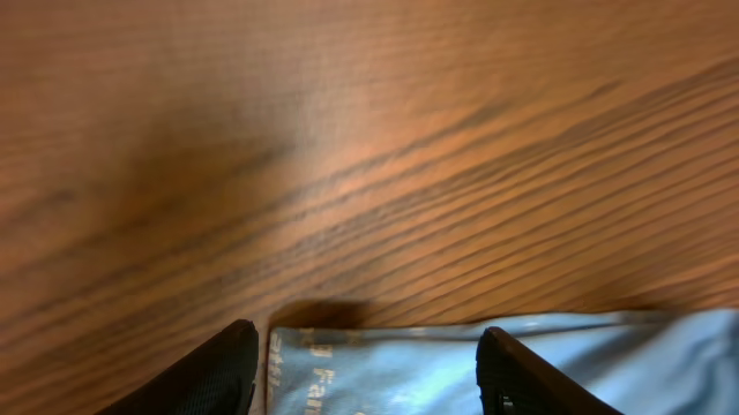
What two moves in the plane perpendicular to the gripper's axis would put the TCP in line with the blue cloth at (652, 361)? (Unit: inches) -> To center the blue cloth at (652, 361) on the tool axis, the gripper moves 6.5 in to the right and 4.1 in down.
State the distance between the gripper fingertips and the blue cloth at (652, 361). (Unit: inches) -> The distance separating the blue cloth at (652, 361) from the fingertips is 8.4 in.
